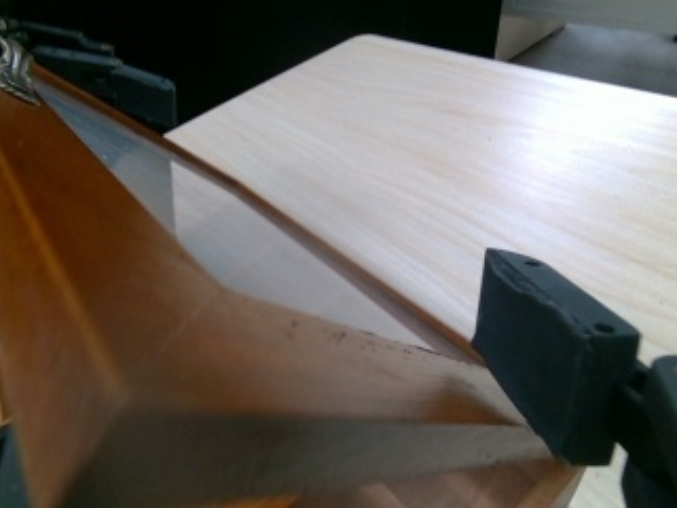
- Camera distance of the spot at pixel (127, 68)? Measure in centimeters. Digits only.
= 25.9
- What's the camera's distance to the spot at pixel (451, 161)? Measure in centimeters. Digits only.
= 40.7
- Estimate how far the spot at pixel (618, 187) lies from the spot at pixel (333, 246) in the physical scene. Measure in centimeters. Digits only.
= 21.3
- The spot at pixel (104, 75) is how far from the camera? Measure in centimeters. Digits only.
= 25.9
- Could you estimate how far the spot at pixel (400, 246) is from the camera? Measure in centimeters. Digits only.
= 34.4
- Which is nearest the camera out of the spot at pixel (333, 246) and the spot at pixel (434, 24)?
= spot at pixel (333, 246)
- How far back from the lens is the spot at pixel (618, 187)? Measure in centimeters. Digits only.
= 34.6
